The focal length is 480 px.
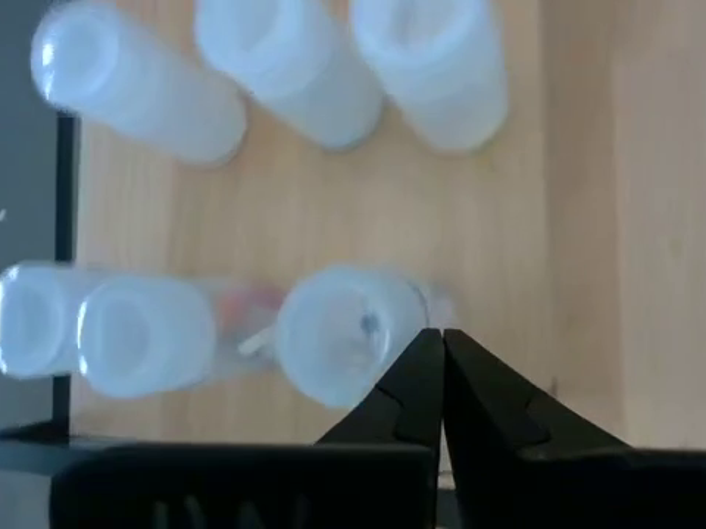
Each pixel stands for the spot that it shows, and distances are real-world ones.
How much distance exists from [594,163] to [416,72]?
0.686ft

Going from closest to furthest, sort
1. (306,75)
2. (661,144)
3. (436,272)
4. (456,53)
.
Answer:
(456,53)
(306,75)
(436,272)
(661,144)

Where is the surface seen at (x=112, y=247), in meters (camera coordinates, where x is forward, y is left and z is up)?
(0.209, 0.100, 0.007)

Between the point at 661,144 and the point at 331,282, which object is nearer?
the point at 331,282

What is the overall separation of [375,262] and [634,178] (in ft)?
0.629

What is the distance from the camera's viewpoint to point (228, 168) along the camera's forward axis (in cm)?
19.2

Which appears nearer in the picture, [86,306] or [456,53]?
[456,53]

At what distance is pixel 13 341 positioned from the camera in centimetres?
14.0

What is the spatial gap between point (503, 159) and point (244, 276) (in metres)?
0.103

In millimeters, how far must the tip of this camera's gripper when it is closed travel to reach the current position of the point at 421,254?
57

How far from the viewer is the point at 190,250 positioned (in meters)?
0.195

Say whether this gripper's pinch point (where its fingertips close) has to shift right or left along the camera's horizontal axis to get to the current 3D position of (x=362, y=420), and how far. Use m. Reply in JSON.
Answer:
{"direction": "left", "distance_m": 0.020}

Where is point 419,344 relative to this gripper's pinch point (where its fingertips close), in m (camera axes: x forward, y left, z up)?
(-0.015, 0.008, 0.005)

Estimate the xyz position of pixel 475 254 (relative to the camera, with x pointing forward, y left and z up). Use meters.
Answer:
(0.153, -0.040, 0.003)

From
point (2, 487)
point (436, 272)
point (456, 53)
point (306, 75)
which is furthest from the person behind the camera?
point (2, 487)

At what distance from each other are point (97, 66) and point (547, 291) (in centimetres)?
14.5

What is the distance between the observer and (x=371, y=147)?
0.558 ft

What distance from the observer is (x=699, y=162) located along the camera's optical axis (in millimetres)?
252

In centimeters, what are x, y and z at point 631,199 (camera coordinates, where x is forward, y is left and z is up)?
(26.4, -16.3, 3.9)

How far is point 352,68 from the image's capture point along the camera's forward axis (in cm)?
14.4

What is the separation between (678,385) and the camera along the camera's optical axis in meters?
0.247

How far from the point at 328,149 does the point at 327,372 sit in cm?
9.6

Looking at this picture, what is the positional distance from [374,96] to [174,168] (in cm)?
9.1

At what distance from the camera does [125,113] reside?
14.9 centimetres

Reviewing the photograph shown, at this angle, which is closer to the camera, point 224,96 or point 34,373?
point 34,373

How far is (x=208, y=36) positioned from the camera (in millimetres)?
123

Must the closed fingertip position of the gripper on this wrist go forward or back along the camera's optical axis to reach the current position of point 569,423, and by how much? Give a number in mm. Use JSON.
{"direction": "back", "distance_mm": 47}
